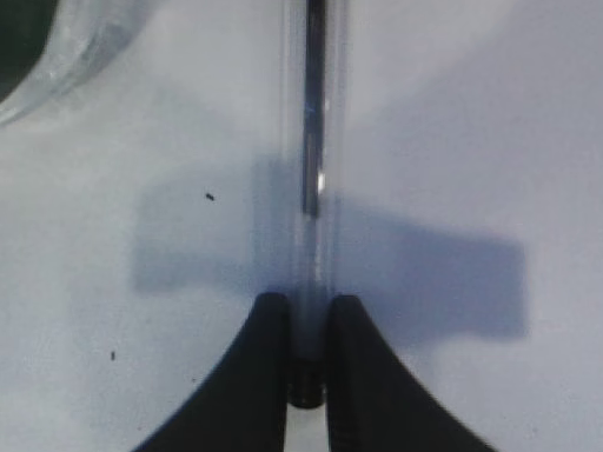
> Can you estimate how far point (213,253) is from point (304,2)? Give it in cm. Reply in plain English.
The real-world distance between point (304,2) and point (213,253) is approximately 5.4 cm.
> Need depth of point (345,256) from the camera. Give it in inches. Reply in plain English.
Seen from the camera, point (345,256) lies at a depth of 4.8 in.
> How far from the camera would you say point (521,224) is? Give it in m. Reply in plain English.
The estimated depth of point (521,224) from the camera is 0.121 m.
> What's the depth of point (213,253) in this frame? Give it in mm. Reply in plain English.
Looking through the camera, point (213,253) is about 122 mm away.
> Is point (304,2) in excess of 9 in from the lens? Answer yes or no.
No
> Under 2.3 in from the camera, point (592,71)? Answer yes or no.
No
